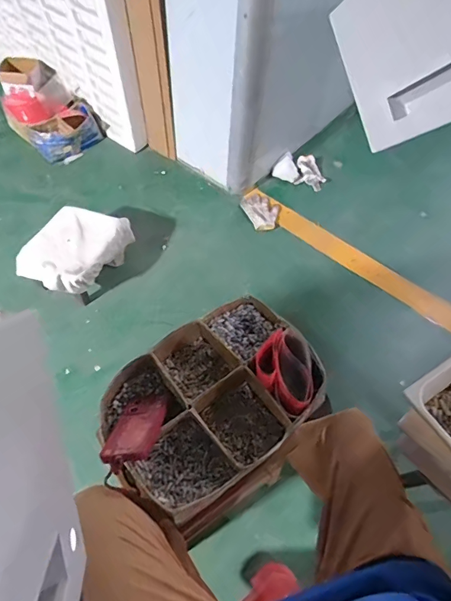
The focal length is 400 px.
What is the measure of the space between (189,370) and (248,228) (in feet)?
3.011

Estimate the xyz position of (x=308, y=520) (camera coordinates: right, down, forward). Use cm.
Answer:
(22.0, 58.5, 106.8)

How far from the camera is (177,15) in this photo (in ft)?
4.286

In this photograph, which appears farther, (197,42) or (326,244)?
(326,244)

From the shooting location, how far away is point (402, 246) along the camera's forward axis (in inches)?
78.51

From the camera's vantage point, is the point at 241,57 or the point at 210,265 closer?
the point at 241,57

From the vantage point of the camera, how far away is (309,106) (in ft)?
5.560

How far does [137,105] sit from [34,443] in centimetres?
161.1

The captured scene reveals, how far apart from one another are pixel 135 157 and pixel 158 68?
404 mm

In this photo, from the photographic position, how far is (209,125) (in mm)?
1563

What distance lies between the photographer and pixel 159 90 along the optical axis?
1.584 metres

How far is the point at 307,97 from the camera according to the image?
167.3 centimetres

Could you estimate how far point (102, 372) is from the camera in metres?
1.247

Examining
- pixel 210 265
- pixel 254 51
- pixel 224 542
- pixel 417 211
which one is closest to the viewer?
pixel 224 542

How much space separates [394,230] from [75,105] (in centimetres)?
159.5

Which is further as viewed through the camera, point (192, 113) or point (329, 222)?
point (329, 222)

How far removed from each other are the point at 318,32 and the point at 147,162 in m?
0.839

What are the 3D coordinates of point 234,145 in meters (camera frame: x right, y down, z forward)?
(0.033, -0.601, 1.560)

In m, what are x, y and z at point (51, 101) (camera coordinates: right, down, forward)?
(-0.741, -0.846, 1.706)

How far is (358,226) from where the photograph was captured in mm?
1857

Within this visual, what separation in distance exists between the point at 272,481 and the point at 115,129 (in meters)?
1.603

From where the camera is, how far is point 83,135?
173.4 cm

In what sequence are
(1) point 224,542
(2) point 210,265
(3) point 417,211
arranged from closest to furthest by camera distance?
(1) point 224,542 < (2) point 210,265 < (3) point 417,211
